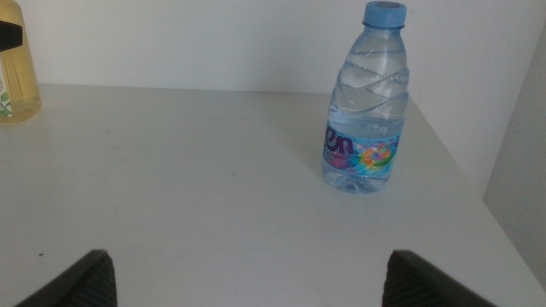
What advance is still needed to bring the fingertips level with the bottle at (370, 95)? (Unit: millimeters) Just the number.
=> 274
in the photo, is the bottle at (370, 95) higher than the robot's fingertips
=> yes
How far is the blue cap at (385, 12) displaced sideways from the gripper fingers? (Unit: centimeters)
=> right 11.2
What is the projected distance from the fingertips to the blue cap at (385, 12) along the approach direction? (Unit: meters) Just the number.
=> 0.261
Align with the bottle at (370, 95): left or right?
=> right
